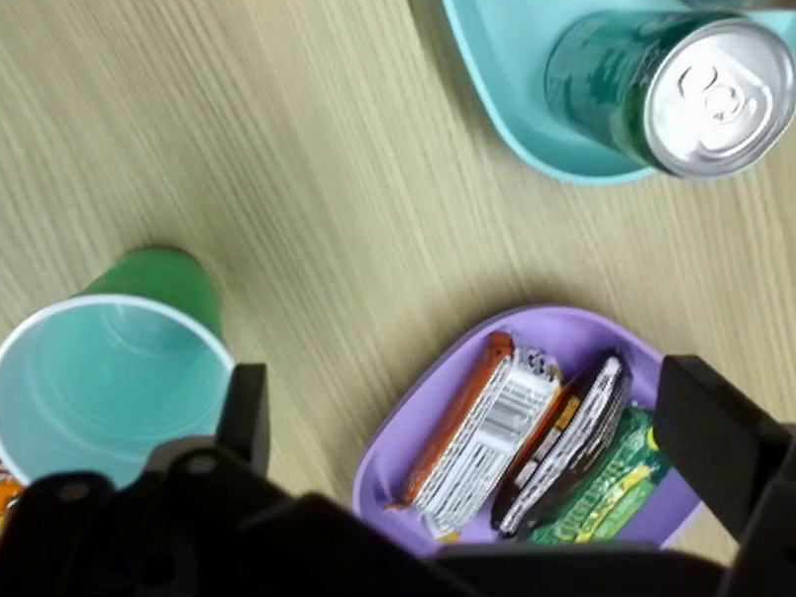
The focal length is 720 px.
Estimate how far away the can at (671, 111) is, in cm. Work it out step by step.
Real size ≈ 5.6 cm
Edges: (671, 173), (673, 13)
Apparent size = √((673 - 671)² + (173 - 13)²) = 160 px
Distance = focal length · real size / apparent size = 720 · 5.6 / 160 = 25.2 cm
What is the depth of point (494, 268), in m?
0.379
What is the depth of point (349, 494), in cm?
42.1
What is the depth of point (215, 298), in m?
0.346
